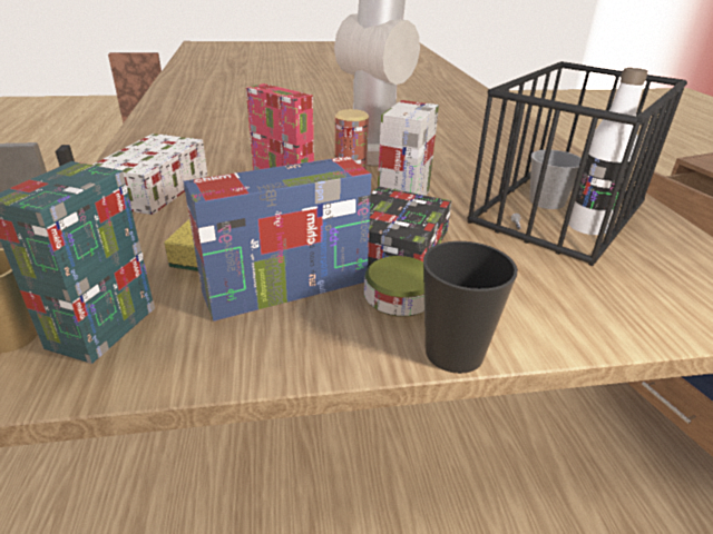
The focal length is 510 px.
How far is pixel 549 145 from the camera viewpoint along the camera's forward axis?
2.170 feet

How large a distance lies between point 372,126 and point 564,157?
0.34 meters

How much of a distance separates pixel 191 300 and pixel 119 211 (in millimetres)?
142

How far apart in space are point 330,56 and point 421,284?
152.8 cm

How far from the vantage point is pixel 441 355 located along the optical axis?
506 mm

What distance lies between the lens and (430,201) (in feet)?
2.40

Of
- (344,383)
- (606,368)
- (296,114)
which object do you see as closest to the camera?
(344,383)

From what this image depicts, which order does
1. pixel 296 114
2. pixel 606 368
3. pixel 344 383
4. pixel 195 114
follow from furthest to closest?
pixel 195 114 → pixel 296 114 → pixel 606 368 → pixel 344 383

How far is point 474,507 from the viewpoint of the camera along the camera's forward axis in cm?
135.8

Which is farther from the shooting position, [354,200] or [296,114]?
[296,114]

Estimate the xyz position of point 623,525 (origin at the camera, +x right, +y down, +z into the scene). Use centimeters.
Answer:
(69.2, 67.1, 132.7)

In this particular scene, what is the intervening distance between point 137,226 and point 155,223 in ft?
0.08

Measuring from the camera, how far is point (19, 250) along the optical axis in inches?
17.92

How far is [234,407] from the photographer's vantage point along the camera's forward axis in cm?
47.8

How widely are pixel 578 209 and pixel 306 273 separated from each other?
435 millimetres

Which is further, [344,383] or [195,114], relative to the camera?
[195,114]

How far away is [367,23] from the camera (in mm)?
876

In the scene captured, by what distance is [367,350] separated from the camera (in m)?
0.54

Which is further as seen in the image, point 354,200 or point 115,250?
point 354,200

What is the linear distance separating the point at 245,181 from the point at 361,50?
46.6cm

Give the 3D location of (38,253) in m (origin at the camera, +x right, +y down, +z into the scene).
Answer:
(-0.278, -0.012, 0.448)

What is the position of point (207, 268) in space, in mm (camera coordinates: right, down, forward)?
(-156, 2, 536)

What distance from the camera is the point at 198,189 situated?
51.9 cm
